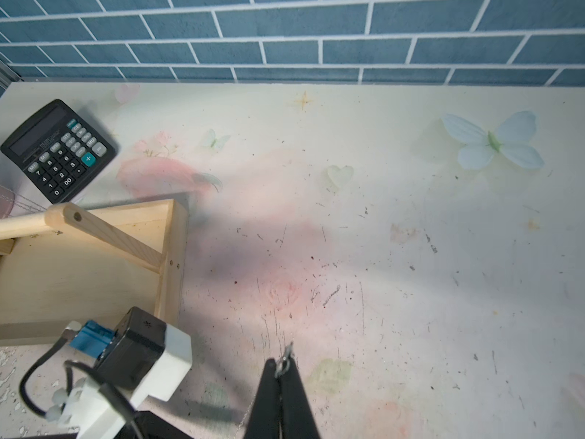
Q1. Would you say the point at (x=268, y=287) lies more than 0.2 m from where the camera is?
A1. Yep

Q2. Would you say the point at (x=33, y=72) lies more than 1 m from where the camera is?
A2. Nope

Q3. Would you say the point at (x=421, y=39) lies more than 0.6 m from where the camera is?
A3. Nope

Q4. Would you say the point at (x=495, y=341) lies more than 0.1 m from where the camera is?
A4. Yep

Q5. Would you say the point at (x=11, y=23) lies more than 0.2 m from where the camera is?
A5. Yep

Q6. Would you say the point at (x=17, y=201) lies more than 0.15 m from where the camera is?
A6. Yep

